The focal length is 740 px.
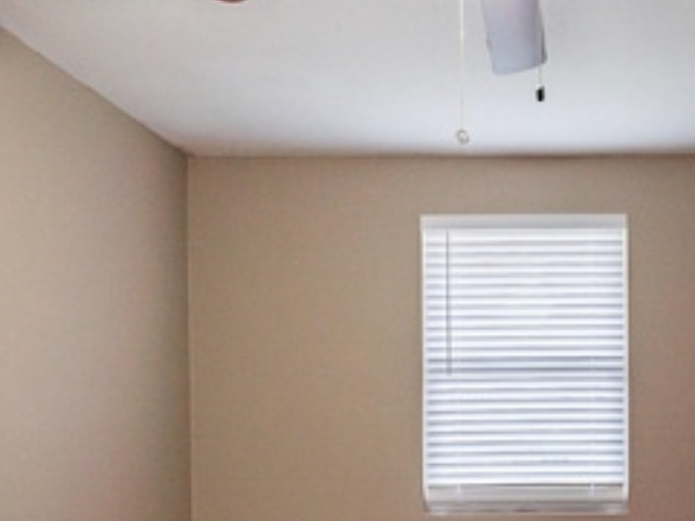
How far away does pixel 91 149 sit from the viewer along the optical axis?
2.82 m

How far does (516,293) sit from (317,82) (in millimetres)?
1149

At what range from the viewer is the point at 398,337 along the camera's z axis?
3159mm

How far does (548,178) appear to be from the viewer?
312cm

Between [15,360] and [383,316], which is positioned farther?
[383,316]

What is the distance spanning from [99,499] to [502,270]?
171 cm

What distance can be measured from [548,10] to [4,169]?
1.53 meters

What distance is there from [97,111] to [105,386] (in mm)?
913

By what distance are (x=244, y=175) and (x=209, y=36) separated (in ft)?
3.63

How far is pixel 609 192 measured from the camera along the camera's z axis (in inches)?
120

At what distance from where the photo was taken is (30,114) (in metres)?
2.52

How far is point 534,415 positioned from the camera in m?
2.99

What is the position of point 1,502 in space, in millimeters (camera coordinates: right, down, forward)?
(-900, 675, 2213)

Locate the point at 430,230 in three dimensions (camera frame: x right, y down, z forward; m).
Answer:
(0.37, -0.12, 3.21)

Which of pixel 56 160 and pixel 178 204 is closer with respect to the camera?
pixel 56 160

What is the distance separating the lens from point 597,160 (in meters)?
3.10

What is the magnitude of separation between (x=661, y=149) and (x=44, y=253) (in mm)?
2226

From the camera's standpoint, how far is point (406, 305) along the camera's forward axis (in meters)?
3.17

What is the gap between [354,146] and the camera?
318 cm

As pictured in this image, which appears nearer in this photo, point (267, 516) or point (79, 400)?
point (79, 400)

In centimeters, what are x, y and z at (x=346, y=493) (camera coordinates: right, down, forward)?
(0, 98, 310)
